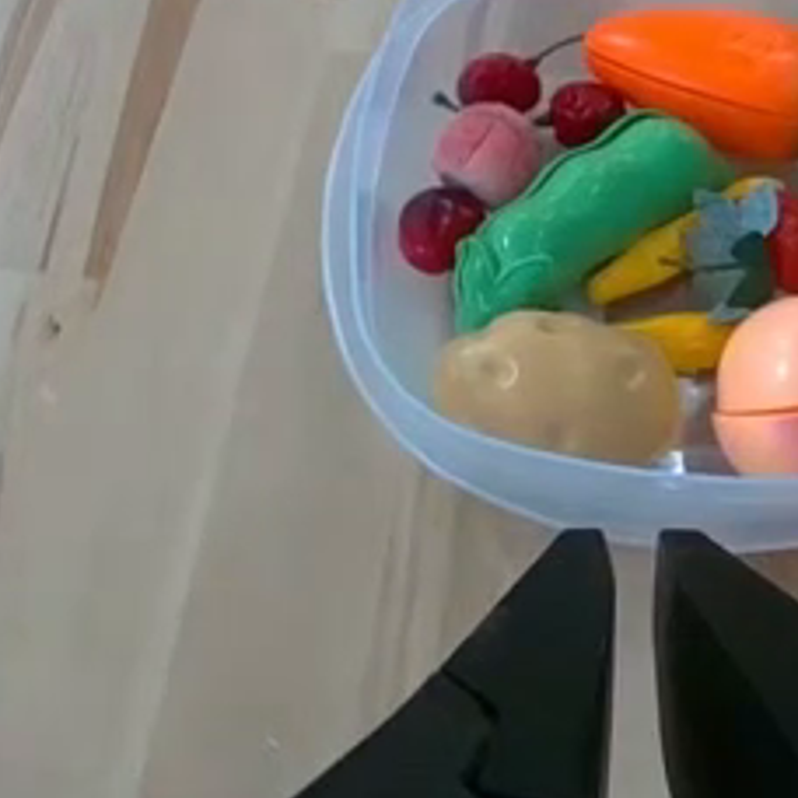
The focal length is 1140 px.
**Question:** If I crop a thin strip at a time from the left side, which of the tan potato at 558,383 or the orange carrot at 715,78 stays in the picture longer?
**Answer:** The orange carrot.

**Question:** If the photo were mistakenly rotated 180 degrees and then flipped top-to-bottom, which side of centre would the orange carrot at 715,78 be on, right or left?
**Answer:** Left.

